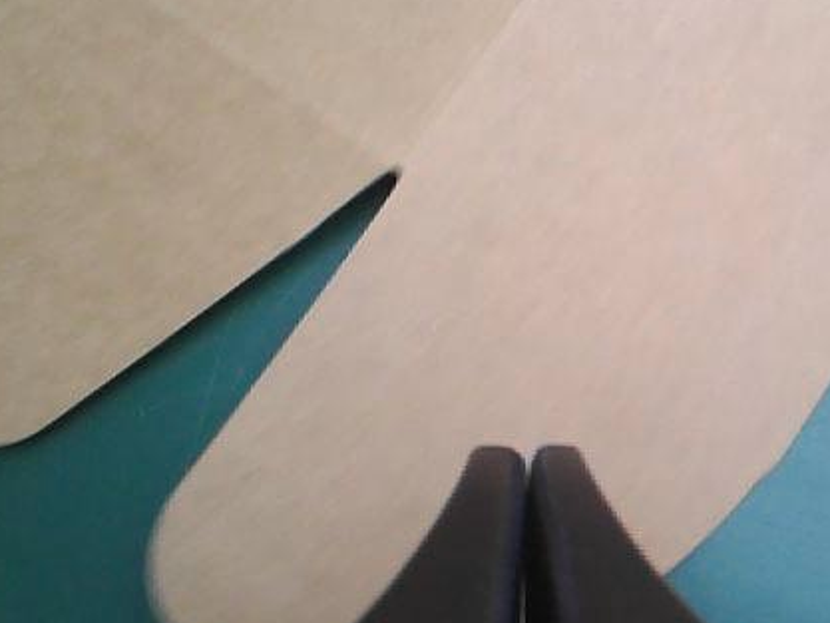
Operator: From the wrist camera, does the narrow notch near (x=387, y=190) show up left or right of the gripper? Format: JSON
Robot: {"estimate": "left"}
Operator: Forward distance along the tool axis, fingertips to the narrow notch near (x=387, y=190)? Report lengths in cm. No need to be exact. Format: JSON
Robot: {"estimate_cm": 10}
